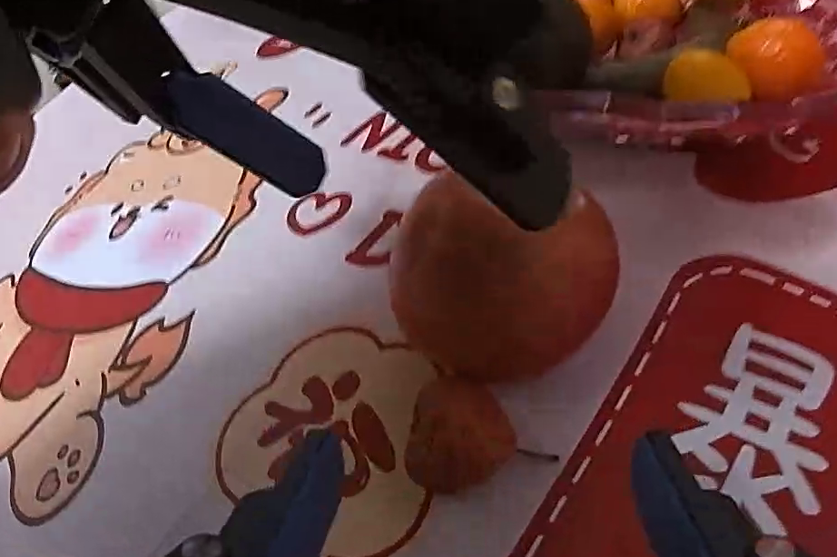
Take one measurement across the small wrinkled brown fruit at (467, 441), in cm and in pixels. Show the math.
Real span ≈ 2.8 cm
Edges: (411, 423), (511, 456)
Span in the image = sqrt((511 - 411)^2 + (456 - 423)^2) = 105 px
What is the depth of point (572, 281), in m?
0.138
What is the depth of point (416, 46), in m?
0.065
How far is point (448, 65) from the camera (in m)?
0.069
